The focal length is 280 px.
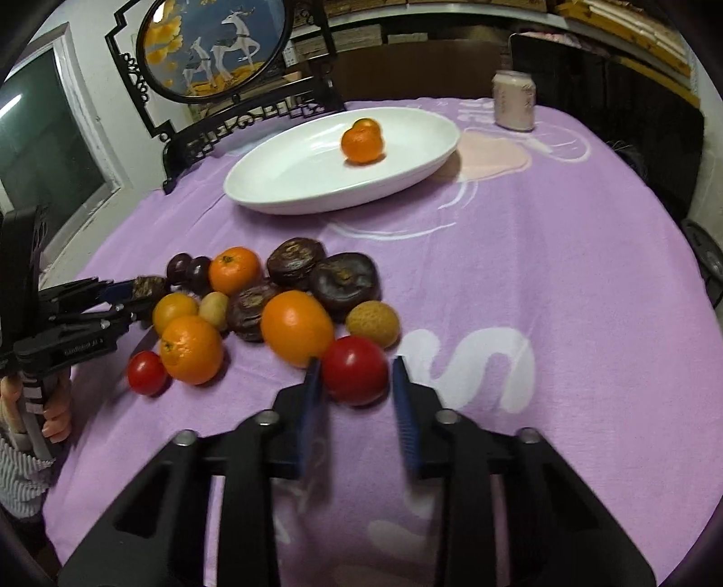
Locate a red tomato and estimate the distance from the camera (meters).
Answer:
(354, 368), 0.108 meters

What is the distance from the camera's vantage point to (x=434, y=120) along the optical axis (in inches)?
10.61

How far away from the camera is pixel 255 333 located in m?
0.15

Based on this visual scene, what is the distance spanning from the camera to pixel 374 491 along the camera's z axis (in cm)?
9.6

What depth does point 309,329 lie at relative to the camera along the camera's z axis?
0.12 metres

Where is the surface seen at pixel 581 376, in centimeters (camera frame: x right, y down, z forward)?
(10.9, 4.0, 9.9)

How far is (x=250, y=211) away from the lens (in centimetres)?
26.5

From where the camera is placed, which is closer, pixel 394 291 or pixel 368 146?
pixel 394 291

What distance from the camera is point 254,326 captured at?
0.15m

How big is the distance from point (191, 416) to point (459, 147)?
356mm

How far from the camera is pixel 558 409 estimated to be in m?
0.09

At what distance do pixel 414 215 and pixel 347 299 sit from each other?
0.329 feet

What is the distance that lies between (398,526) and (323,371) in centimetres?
7.7

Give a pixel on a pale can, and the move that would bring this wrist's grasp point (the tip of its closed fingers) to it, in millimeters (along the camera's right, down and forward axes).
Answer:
(514, 100), offset (215, -305, 137)

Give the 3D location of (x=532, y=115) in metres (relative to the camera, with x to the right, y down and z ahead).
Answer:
(0.252, -0.259, 0.278)

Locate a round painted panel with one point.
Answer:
(217, 45)

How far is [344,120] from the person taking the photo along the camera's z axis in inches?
13.44

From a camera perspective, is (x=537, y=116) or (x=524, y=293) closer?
(x=524, y=293)

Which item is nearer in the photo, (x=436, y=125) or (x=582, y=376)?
(x=582, y=376)

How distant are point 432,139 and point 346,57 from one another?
38.89 inches

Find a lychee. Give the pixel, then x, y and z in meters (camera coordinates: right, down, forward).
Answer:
(374, 323), at (0.008, 0.013, 0.128)
